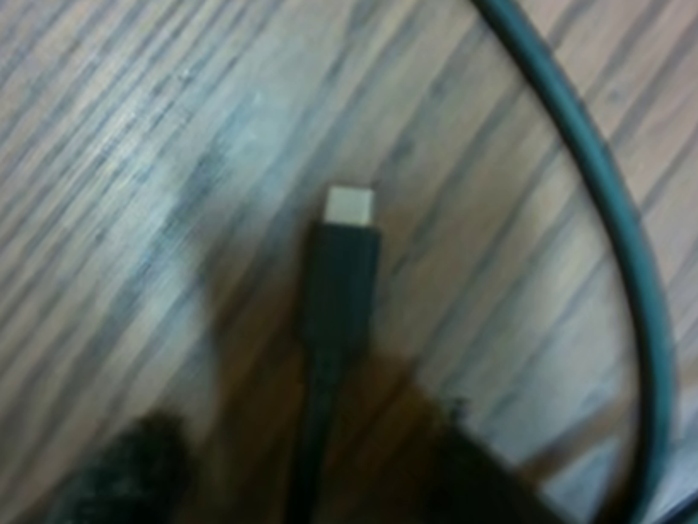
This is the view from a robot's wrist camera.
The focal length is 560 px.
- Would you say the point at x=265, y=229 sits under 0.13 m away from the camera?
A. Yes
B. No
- A. Yes
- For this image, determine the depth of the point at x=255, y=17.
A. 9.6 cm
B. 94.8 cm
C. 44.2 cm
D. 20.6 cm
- A. 9.6 cm
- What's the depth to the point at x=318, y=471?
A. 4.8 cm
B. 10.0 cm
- B. 10.0 cm
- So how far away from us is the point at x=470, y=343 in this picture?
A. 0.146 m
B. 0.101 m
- B. 0.101 m
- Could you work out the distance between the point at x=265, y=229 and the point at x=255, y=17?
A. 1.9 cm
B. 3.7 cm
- B. 3.7 cm
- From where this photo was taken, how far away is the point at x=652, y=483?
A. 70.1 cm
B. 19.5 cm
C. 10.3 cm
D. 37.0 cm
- C. 10.3 cm
